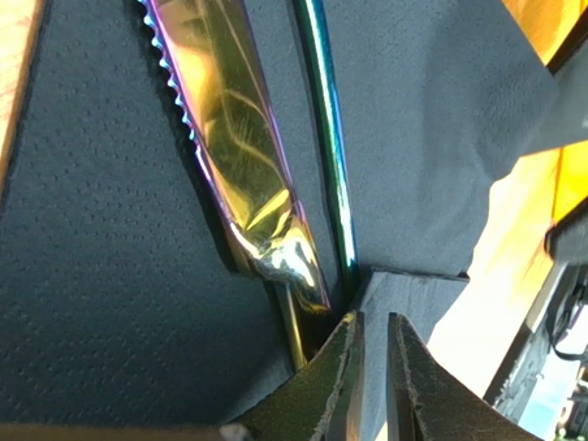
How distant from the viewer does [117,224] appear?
0.09m

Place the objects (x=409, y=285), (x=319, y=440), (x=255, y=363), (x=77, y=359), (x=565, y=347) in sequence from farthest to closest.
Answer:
(x=565, y=347) → (x=409, y=285) → (x=255, y=363) → (x=77, y=359) → (x=319, y=440)

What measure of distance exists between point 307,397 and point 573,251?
116 mm

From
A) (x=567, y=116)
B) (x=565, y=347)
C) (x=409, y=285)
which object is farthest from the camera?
(x=565, y=347)

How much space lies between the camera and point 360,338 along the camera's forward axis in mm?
135

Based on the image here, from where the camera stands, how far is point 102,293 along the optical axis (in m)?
0.09

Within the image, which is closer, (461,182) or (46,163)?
(46,163)

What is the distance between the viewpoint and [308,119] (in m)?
0.12

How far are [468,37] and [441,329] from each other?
0.13m

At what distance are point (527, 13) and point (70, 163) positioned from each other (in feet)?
0.65

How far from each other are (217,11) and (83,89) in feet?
0.08

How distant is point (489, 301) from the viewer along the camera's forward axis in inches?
11.76

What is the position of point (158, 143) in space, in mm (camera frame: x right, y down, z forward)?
(-21, -12, 93)

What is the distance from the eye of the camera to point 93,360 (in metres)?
0.09

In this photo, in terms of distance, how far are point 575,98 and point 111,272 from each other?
0.628 feet

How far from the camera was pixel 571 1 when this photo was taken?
0.27 metres

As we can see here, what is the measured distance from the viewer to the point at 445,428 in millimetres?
72

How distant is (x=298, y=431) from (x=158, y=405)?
44 millimetres

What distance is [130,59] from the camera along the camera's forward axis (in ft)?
0.28

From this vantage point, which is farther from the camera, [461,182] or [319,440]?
[461,182]

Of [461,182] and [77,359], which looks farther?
[461,182]

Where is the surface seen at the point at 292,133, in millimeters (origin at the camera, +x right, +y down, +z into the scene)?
(0, -18, 119)

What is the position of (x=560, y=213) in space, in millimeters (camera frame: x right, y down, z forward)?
(191, -5, 381)
